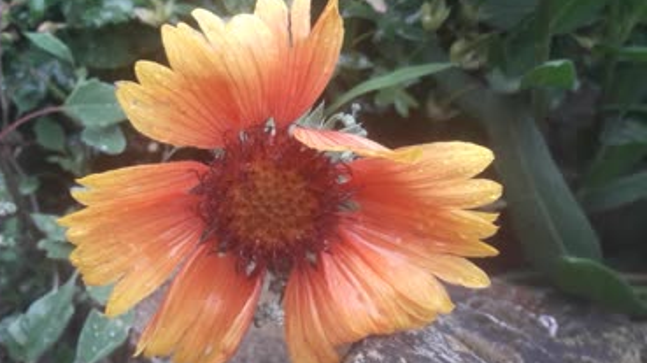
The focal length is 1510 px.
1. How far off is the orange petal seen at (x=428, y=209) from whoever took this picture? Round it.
About 11 in
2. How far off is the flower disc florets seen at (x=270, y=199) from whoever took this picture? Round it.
About 11 in
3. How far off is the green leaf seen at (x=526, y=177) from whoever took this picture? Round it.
About 13 in
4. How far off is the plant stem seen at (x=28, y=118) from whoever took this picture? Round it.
About 13 in
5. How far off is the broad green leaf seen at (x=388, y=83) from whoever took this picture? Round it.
About 13 in
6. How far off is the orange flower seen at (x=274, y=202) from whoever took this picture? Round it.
About 11 in
